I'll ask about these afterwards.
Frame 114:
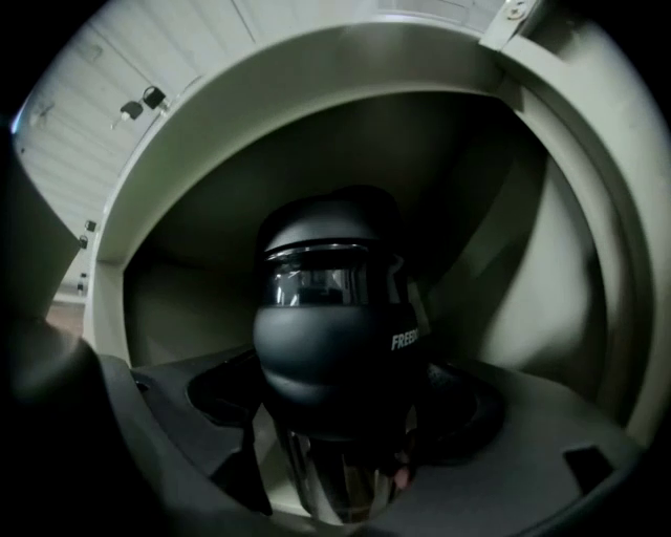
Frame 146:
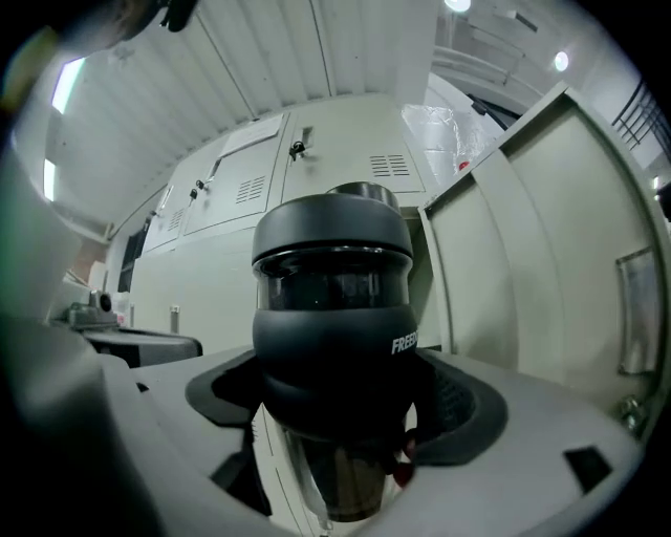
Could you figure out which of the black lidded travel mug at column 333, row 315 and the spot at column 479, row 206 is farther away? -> The spot at column 479, row 206 sits farther back.
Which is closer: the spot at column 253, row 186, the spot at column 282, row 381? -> The spot at column 282, row 381 is closest.
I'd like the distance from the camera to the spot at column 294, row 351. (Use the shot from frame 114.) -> 7.1 centimetres from the camera.
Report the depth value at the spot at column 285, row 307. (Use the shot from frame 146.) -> Approximately 8.1 centimetres.
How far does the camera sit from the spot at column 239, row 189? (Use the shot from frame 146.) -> Looks like 30.9 centimetres.
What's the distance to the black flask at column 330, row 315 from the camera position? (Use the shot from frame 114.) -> That's 7.0 centimetres.
